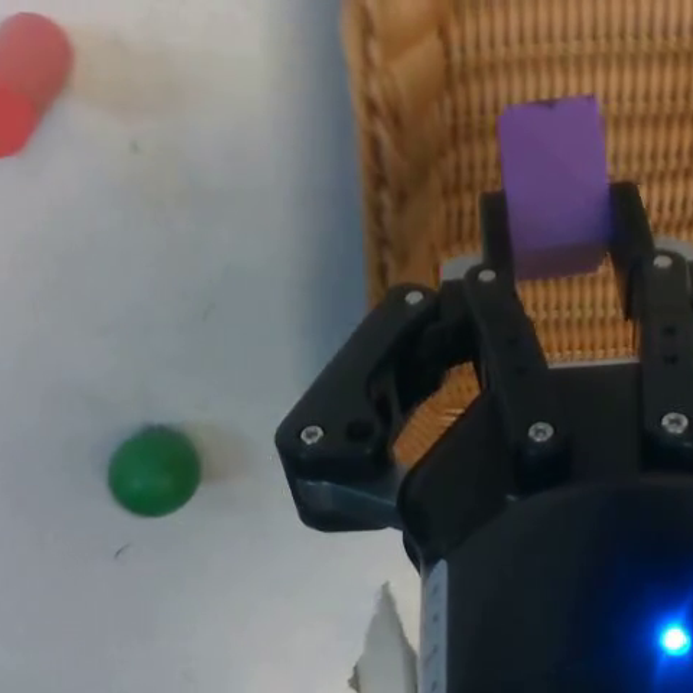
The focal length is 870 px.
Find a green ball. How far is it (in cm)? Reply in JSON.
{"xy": [153, 475], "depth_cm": 42.6}
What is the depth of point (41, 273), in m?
0.392
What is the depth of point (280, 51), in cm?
34.4
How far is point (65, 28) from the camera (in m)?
0.331
